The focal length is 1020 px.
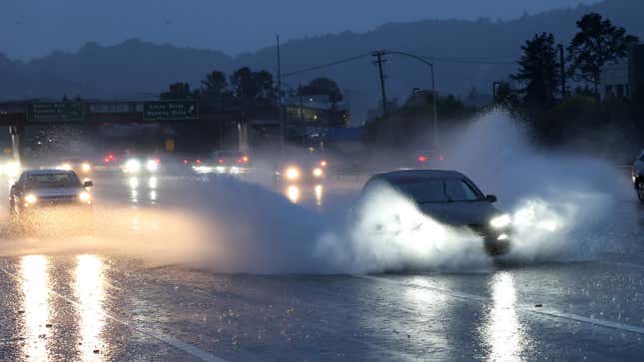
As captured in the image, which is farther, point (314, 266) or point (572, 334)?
point (314, 266)

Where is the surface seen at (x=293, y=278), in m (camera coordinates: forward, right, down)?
(13.40, -0.38, 1.29)

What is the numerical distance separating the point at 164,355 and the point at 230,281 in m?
4.71

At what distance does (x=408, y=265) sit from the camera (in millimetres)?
13898

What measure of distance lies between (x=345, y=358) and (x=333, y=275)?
539 cm

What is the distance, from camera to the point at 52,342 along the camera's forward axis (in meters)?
9.16

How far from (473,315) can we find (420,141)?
6811 cm

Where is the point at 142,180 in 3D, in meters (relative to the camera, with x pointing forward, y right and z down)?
(57.78, -10.21, -0.06)

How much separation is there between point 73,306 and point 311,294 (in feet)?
8.84

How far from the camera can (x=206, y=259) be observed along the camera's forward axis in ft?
51.1

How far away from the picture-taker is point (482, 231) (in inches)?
550

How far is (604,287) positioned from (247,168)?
151ft

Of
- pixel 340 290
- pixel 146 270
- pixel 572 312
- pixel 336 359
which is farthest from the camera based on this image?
pixel 146 270

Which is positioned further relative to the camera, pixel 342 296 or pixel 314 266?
pixel 314 266

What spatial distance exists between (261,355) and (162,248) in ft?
31.9

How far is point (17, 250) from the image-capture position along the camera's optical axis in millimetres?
18094

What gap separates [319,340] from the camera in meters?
8.98

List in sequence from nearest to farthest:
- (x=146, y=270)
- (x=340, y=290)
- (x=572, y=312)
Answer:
1. (x=572, y=312)
2. (x=340, y=290)
3. (x=146, y=270)

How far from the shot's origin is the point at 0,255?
17.3 meters

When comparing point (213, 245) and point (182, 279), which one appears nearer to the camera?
point (182, 279)

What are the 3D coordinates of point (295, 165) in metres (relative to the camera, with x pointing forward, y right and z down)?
(47.25, -1.25, -0.74)

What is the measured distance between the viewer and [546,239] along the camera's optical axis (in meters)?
15.2

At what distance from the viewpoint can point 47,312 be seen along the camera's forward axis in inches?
429
